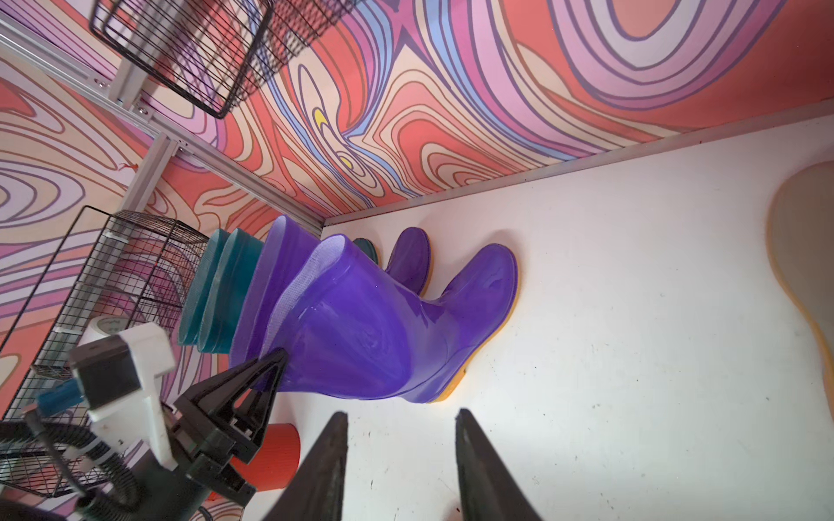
Is the target, the purple rain boot at (x=343, y=362), left or right of where the fingers are?
left
Along the tool's pointing axis, how far past the tip is the purple rain boot at (x=343, y=362)? Give it in centimeters. Leave out the unit.
16.2
